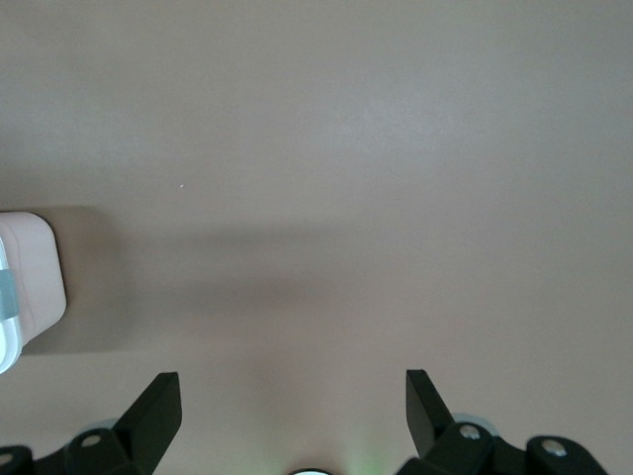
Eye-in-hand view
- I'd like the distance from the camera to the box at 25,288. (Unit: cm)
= 54.1
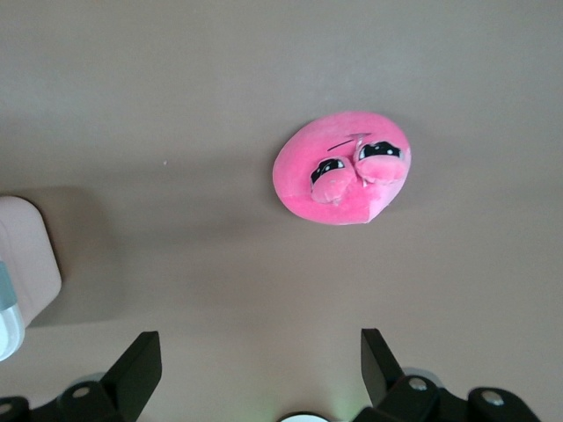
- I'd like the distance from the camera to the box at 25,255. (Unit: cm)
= 50.8
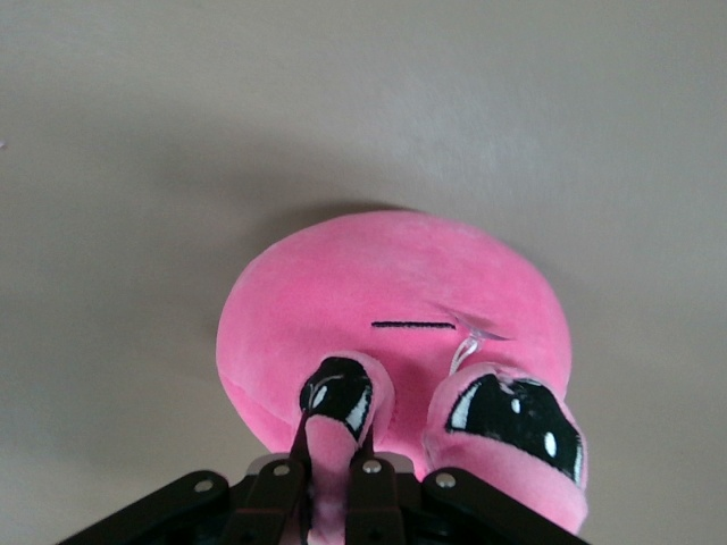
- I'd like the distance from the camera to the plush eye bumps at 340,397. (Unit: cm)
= 14.3
